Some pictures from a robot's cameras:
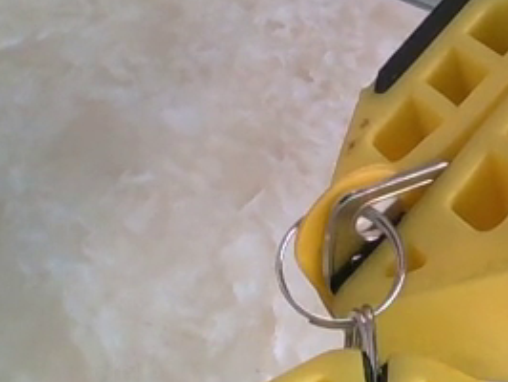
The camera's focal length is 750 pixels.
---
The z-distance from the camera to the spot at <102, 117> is 0.438 metres.
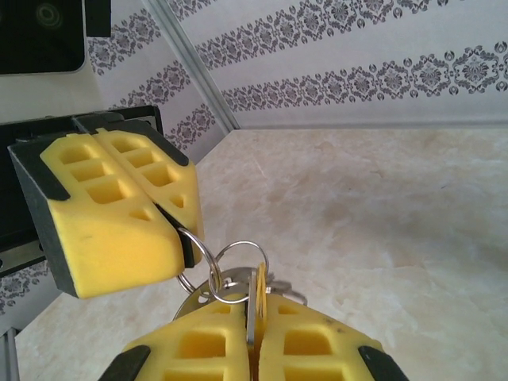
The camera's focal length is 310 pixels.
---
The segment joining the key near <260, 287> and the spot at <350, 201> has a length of 0.413 metres.
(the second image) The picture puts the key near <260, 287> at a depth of 0.079 metres.
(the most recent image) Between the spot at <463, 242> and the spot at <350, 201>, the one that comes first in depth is the spot at <463, 242>.
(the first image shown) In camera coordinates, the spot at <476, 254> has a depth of 0.099 metres.
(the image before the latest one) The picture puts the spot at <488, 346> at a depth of 0.107 metres.
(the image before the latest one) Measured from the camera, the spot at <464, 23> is 0.121 metres away.
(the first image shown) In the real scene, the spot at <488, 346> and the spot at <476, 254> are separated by 0.016 metres, point to point.
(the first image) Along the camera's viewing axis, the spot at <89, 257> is 0.386 metres out.
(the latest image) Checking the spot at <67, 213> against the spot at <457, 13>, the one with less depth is the spot at <67, 213>.
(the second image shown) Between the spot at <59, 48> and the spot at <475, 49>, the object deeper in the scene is the spot at <475, 49>.
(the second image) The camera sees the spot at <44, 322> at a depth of 0.623 metres.
